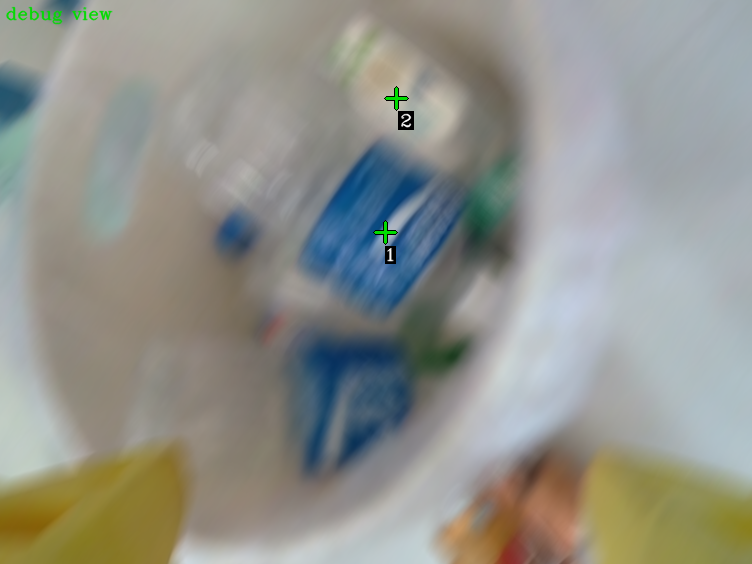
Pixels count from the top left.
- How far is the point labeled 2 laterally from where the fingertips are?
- 0.4 centimeters right
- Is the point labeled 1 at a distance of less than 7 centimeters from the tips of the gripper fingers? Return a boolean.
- false
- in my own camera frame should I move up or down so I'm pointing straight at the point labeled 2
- up
